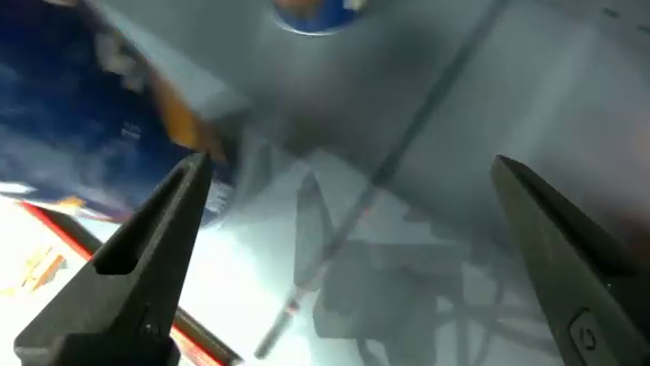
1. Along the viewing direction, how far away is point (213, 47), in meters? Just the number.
0.264
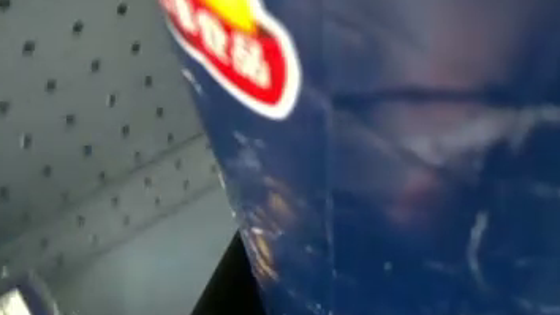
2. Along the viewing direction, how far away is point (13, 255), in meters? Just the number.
0.334
